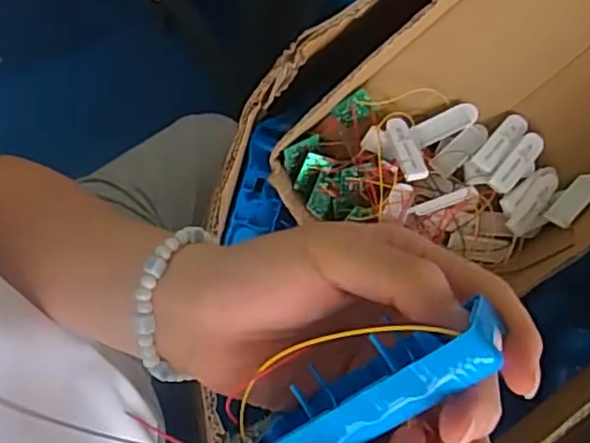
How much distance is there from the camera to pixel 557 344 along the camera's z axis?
58.5cm

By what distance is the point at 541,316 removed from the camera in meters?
0.597

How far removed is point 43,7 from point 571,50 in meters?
1.320

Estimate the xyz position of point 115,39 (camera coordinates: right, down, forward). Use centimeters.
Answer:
(-42.1, -42.1, 149.6)

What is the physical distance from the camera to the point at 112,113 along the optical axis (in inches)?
60.11

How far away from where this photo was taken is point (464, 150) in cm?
59.9

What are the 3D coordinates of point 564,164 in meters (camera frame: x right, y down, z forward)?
(0.233, -0.049, 0.606)

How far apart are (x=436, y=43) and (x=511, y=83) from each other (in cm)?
7.5

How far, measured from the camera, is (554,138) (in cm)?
60.6

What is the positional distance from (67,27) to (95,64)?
0.110 m

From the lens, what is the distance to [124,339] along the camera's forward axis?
316 mm

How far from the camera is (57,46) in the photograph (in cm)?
156.7

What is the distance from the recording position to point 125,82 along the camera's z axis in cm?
150.4

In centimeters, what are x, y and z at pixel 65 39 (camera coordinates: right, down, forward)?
(-56.2, -43.9, 155.5)

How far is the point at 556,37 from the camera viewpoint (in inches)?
23.32
